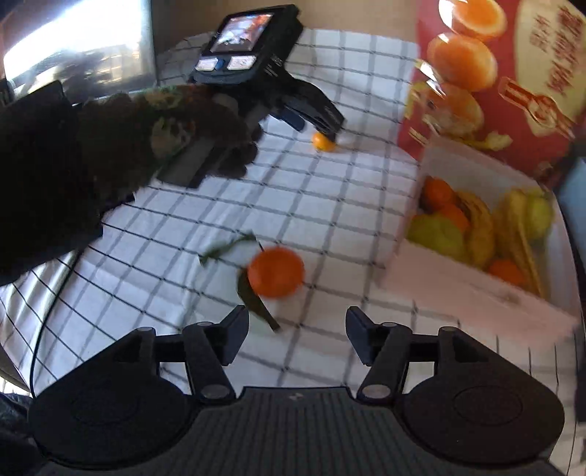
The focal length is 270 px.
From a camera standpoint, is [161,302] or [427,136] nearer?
[161,302]

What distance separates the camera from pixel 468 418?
1.56 inches

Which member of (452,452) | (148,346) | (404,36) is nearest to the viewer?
(452,452)

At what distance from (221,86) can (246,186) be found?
14.7 centimetres

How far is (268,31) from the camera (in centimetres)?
17.1

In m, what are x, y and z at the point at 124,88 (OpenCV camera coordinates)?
(-0.293, -0.269, 0.340)

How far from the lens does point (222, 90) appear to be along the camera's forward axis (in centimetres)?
19.1

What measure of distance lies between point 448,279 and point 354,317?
11.4 centimetres

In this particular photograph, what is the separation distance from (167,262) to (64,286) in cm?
14.8

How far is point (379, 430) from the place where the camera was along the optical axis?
4.2 centimetres

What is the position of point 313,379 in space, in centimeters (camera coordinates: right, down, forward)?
(1.4, 10.1, 18.8)

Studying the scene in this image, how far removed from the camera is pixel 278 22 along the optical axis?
0.170 m

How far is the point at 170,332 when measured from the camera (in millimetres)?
211

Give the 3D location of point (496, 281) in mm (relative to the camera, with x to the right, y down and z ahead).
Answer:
(147, 26, 159)

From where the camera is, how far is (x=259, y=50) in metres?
0.173

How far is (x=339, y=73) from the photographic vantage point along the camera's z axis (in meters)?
0.370

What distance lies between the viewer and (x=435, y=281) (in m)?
0.191

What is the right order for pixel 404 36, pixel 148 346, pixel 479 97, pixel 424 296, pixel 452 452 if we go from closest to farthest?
pixel 452 452 → pixel 148 346 → pixel 424 296 → pixel 479 97 → pixel 404 36

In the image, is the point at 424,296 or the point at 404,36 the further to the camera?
the point at 404,36

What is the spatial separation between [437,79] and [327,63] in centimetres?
18.4

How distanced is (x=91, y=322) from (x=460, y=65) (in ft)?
1.620

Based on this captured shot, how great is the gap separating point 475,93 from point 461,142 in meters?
0.070
